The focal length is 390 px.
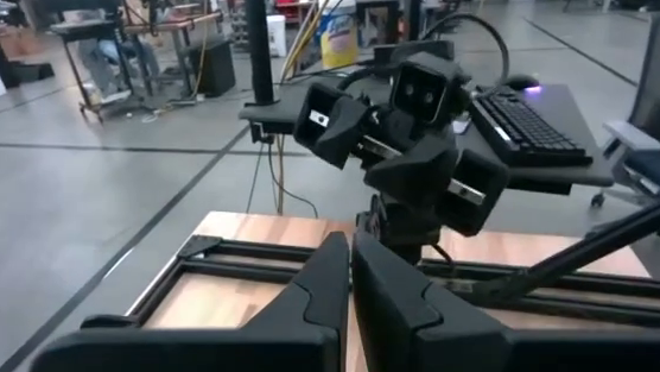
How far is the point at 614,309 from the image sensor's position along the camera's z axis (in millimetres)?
529

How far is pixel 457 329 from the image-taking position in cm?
5.9

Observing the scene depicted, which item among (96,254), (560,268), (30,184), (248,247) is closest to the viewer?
(560,268)

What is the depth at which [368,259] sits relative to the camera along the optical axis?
86 mm

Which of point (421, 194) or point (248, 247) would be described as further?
point (248, 247)

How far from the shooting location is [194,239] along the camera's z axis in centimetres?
70.4

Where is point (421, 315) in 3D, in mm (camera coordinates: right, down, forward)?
(15, 21, 62)

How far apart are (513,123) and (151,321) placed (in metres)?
0.762

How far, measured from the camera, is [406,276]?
0.078 m

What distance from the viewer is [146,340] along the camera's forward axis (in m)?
0.034

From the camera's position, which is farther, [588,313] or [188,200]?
[188,200]

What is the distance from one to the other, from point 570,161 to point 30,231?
9.314 feet

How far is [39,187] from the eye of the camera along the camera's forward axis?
2.810 meters

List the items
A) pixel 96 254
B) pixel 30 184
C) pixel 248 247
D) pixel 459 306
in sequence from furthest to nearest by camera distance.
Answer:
pixel 30 184 → pixel 96 254 → pixel 248 247 → pixel 459 306

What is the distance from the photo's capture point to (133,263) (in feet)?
6.544

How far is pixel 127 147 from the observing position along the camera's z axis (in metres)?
3.284

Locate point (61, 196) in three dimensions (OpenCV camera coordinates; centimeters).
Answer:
(-194.0, 7.7, 266.9)

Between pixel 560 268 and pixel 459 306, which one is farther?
pixel 560 268

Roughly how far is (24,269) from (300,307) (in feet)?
8.484

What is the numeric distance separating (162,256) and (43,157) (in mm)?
2146

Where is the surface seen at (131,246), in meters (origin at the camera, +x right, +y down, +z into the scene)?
(-1.124, 0.342, 2.117)

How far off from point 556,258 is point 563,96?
63.1 cm

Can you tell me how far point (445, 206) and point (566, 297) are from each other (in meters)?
0.362
